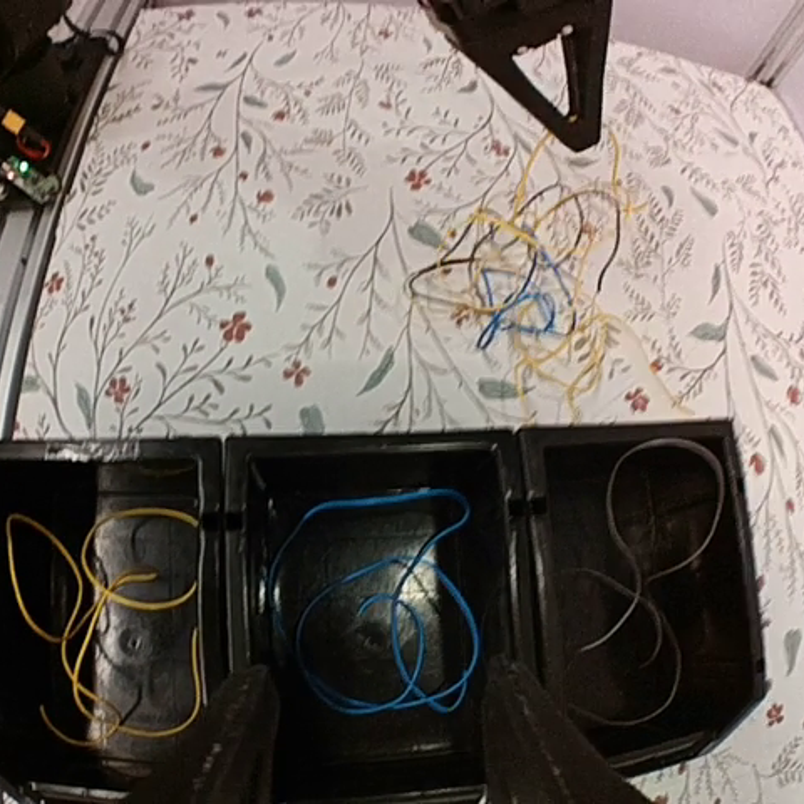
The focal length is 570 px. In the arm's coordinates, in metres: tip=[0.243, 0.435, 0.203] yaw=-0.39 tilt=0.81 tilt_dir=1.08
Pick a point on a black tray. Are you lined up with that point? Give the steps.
Black tray: pixel (665, 486)
Going straight down, the gripper lands at: (337, 637)
Error right in the image ~ 0.182 m
Error up in the image ~ 0.068 m
Image right, in the arm's axes = (cos(yaw), sin(yaw)) = (cos(-0.39), sin(-0.39)) = (0.925, -0.380)
Image up, in the arm's axes = (-sin(yaw), cos(yaw)) = (0.380, 0.925)
Move = error right * image right + error up * image up = 0.182 * (0.925, -0.380) + 0.068 * (0.380, 0.925) = (0.194, -0.006) m
New position = tip + move = (0.243, 0.435) + (0.194, -0.006) = (0.437, 0.429) m
Distance to move = sqrt(0.194**2 + (-0.006)**2) = 0.194 m
Lined up (within 0.02 m)? 0.194 >= 0.02, so no
